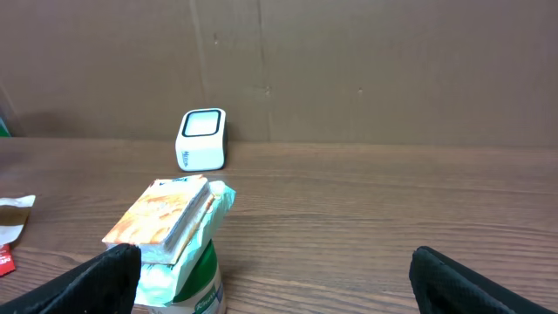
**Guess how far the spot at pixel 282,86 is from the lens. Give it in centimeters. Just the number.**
59.8

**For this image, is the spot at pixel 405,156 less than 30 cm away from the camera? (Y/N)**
N

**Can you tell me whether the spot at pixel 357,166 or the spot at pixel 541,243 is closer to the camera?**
spot at pixel 541,243

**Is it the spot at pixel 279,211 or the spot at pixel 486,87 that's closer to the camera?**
spot at pixel 279,211

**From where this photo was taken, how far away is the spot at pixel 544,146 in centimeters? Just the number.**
53.8

